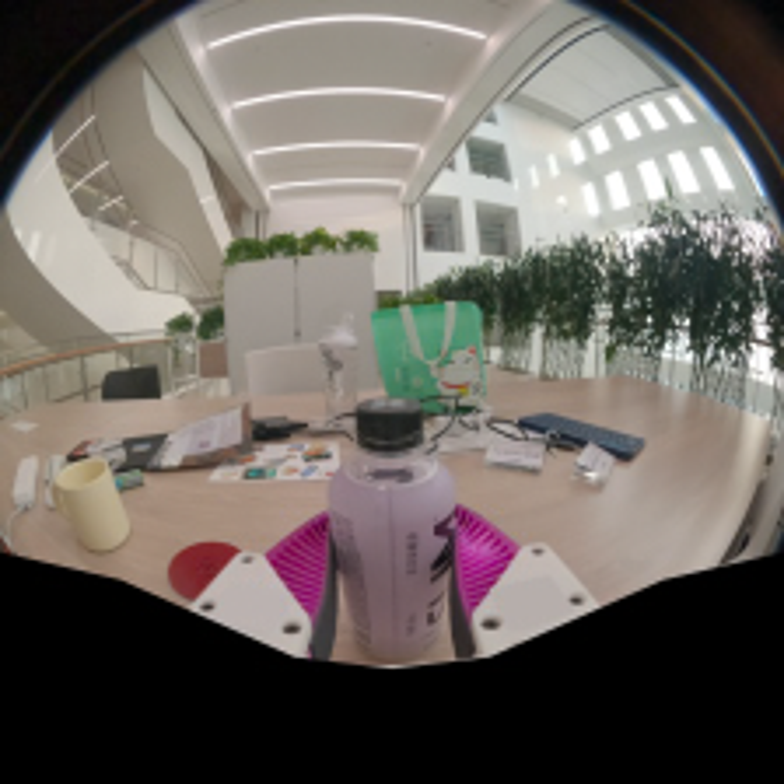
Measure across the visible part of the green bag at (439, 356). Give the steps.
True span: about 24.6 cm
Endpoints: (378, 362), (483, 353)
Span in pixels = sqrt((483 - 378)^2 + (362 - 353)^2) = 105 px
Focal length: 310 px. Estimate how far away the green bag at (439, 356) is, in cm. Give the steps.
Depth = focal length * true span / span in pixels = 310 * 24.6 / 105 = 72.6 cm
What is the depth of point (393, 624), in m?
0.11
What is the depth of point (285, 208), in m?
6.16
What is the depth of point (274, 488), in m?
0.38
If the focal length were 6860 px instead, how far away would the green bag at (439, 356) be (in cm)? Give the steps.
Depth = focal length * true span / span in pixels = 6860 * 24.6 / 105 = 1607.2 cm
